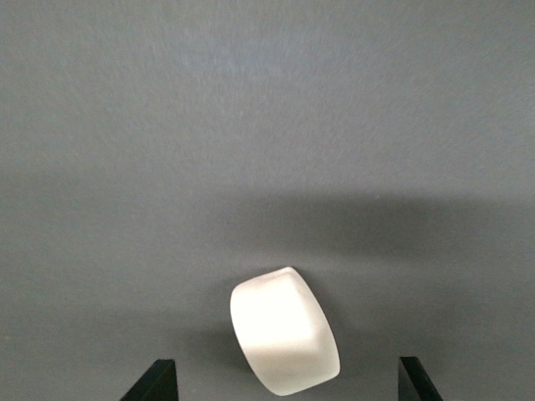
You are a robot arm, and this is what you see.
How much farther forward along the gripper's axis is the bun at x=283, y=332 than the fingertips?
I'd say 0.8 centimeters.
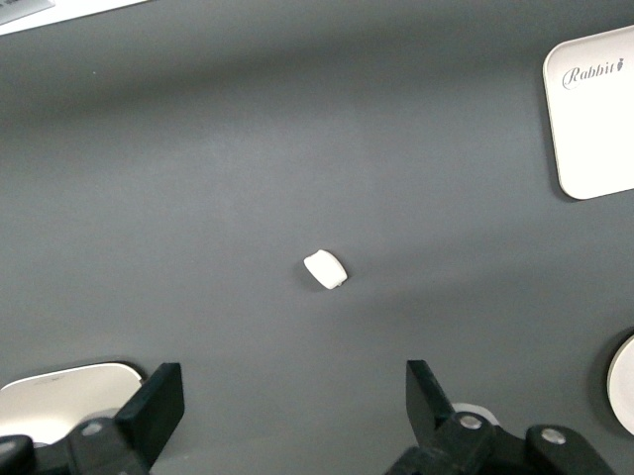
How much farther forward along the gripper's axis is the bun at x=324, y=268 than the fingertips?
I'd say 38.6 centimeters.
